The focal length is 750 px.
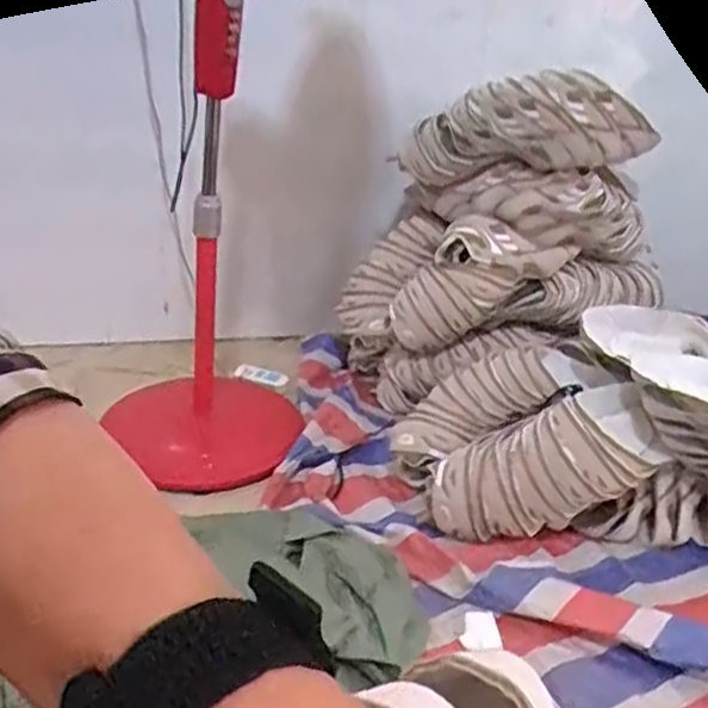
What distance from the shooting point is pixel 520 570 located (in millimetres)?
1179

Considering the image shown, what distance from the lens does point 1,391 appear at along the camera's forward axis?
0.613 feet

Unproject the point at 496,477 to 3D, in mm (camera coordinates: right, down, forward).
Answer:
(236, 204, 1236)

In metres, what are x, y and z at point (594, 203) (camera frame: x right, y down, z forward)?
(0.525, -0.330, 1.622)

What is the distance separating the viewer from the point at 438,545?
122.3cm

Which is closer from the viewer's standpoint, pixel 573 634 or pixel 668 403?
pixel 573 634

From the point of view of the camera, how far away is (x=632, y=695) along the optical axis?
100.9 centimetres

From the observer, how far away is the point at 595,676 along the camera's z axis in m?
1.041

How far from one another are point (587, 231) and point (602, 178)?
0.118m

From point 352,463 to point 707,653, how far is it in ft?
2.400

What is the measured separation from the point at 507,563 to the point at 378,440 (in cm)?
44.5

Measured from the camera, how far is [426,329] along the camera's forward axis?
1.596 m

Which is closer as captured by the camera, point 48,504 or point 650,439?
point 48,504

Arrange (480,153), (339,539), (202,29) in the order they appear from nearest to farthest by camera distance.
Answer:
1. (202,29)
2. (339,539)
3. (480,153)

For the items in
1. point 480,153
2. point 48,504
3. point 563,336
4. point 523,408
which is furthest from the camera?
point 563,336

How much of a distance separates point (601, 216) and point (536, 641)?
91.7cm

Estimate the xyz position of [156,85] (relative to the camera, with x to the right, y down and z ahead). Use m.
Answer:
(-0.408, -0.556, 1.537)

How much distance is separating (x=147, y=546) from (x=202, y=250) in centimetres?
127.1

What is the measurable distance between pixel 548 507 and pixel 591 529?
164 millimetres

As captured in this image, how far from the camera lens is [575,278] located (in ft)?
5.379

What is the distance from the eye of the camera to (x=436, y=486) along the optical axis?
1261 mm

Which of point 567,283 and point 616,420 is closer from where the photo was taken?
point 616,420

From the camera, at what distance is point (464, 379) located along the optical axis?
1443 millimetres
